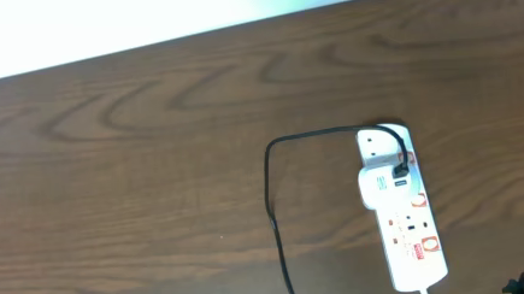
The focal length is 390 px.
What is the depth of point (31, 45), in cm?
53.8
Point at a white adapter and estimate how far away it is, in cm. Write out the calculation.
Location: (394, 195)
Endpoints: (388, 264), (441, 249)
Apparent span = √((441 - 388)² + (264 - 249)²) = 55 px
Real span ≈ 6.6 cm
Depth = focal length × real span / apparent span = 390 × 6.6 / 55 = 46.8 cm
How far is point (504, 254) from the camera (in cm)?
47.4
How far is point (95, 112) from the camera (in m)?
0.57
